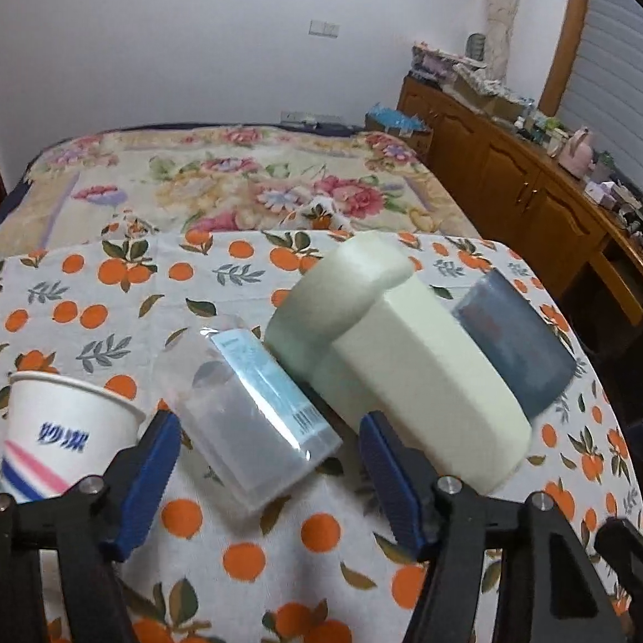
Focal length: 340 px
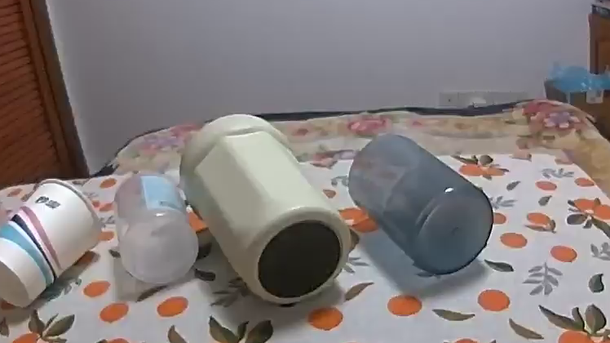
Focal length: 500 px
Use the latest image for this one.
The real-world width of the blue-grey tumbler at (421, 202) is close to 6.2 centimeters.
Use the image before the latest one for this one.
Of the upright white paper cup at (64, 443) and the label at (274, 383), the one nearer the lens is the upright white paper cup.
